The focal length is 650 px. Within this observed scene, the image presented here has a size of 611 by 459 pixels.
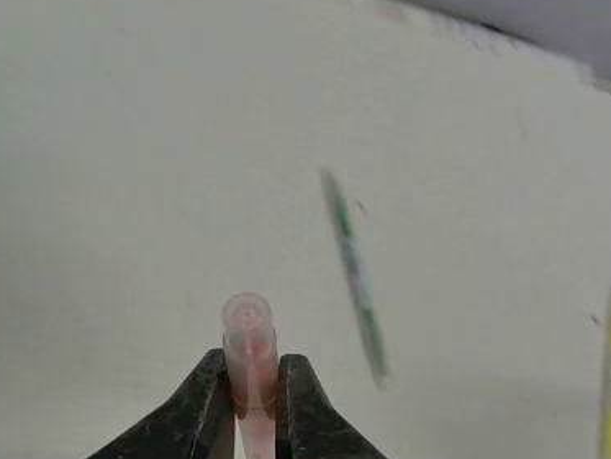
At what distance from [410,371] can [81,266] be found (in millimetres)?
218

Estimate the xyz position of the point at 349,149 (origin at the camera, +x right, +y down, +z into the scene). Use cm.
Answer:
(3.1, -5.5, 46.6)

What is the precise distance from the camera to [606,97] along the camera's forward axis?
590 millimetres

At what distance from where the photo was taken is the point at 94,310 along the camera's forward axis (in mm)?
360

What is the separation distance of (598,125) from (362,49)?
0.23 meters

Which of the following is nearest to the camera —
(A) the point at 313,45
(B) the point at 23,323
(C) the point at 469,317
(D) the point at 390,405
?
(B) the point at 23,323

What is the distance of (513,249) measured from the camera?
0.49m

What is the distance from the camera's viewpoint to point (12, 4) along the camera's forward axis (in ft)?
1.35

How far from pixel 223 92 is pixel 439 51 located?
7.52 inches

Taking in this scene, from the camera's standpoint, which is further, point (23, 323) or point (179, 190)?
point (179, 190)

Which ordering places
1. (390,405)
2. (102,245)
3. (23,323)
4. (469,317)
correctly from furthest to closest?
1. (469,317)
2. (390,405)
3. (102,245)
4. (23,323)

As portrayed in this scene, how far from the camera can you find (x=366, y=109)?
48.5 centimetres

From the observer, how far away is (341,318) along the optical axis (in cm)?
41.5

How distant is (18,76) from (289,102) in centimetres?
17.6

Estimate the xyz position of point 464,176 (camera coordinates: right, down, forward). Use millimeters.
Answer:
(120, -39, 497)

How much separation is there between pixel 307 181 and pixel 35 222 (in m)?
0.18

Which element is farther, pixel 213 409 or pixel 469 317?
pixel 469 317

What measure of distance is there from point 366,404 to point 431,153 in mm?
199

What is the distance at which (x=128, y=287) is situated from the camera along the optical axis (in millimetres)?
372

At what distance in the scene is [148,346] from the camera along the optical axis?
1.194 feet

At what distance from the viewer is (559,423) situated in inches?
17.56

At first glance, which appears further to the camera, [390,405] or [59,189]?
[390,405]

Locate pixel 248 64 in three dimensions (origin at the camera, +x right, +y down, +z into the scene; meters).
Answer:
(-0.040, -0.114, 0.461)
